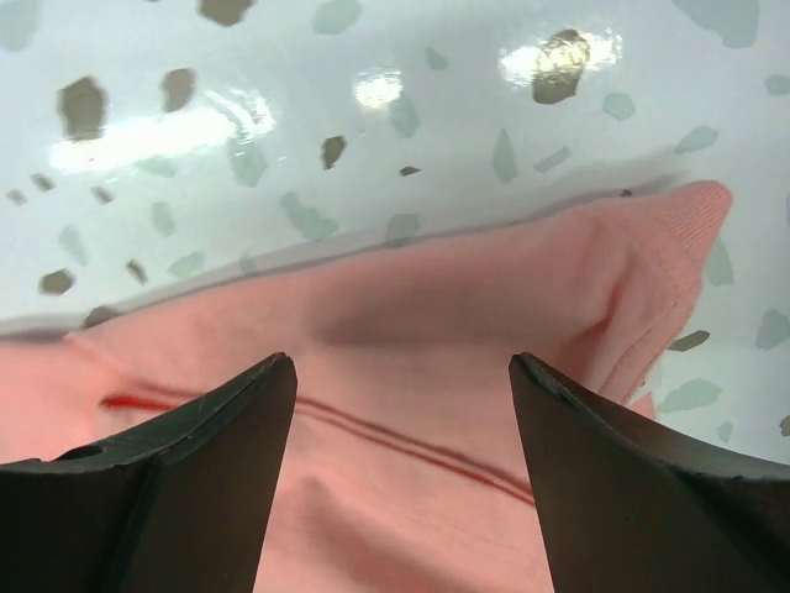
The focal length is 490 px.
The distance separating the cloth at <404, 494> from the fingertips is 63 mm.
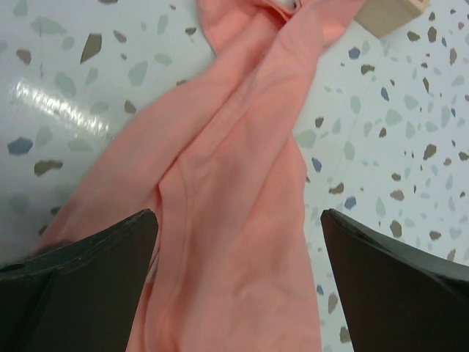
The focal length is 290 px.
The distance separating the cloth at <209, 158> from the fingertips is 97 mm.
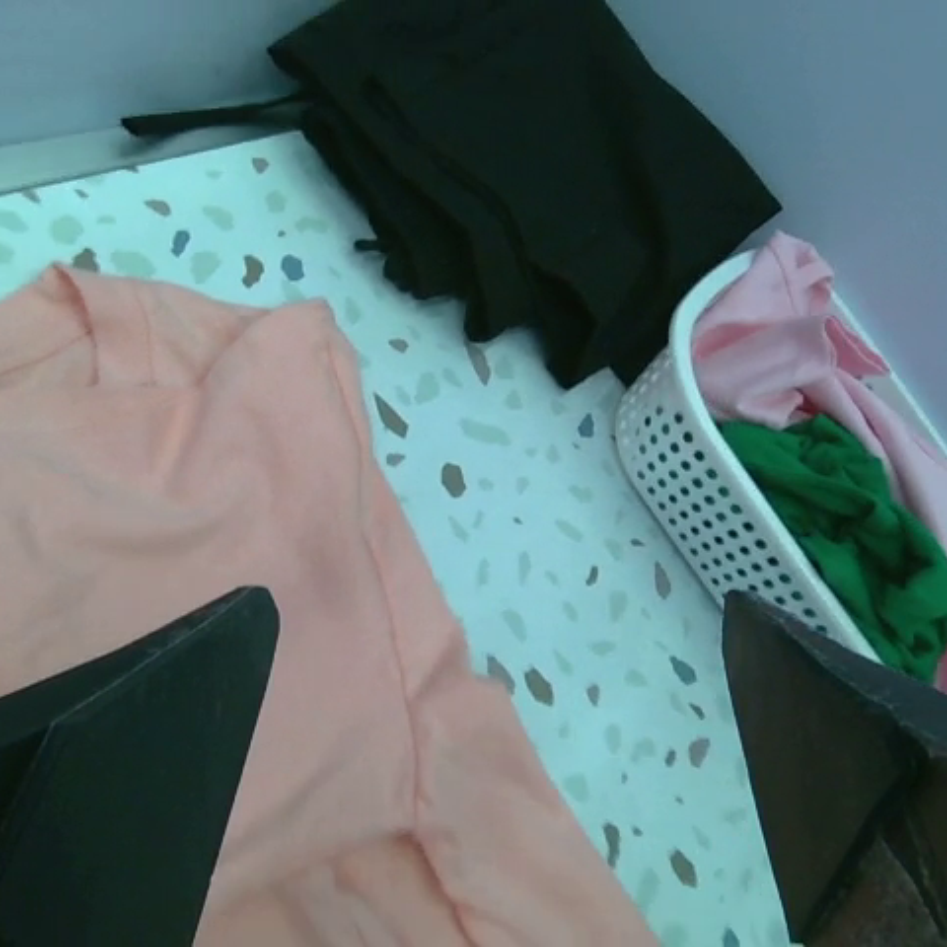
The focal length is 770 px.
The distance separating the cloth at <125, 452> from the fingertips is 224 mm.
